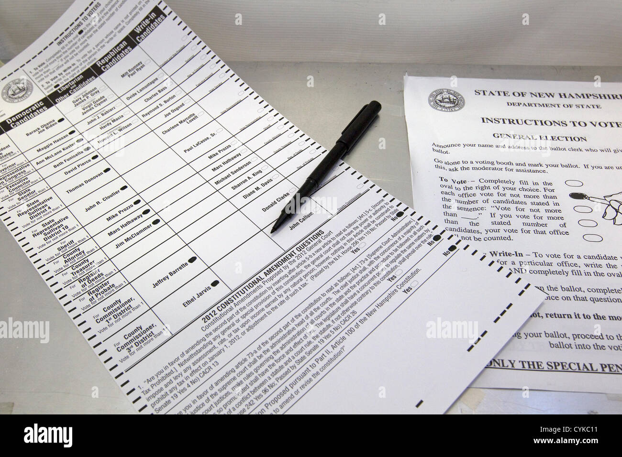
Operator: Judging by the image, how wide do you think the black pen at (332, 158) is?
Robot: 0.4 in
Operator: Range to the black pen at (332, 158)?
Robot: 18.8 in
